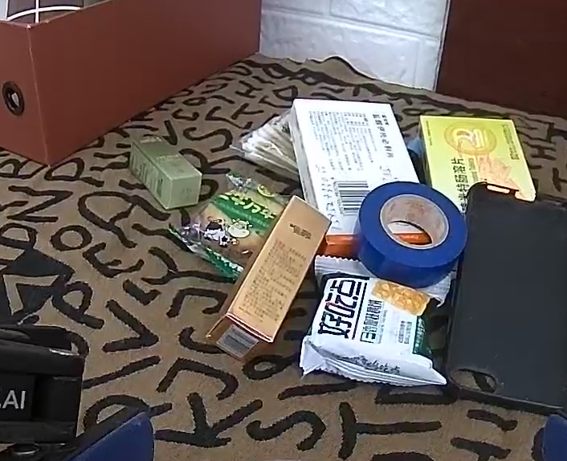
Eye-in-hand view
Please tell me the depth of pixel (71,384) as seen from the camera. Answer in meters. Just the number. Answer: 0.120
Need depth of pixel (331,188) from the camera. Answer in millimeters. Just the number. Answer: 340
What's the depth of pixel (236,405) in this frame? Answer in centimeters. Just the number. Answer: 26.2
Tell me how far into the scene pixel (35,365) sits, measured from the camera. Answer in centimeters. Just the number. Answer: 11.4
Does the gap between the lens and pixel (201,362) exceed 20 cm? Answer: Yep
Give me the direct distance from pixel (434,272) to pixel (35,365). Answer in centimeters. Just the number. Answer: 21.9
